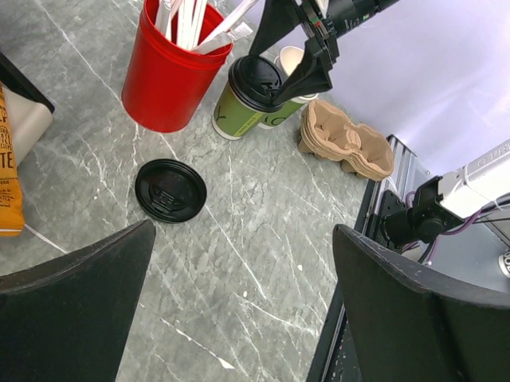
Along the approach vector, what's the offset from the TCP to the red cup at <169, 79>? about 257 millimetres
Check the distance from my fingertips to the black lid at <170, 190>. about 284 millimetres
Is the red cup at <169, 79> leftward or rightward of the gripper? left
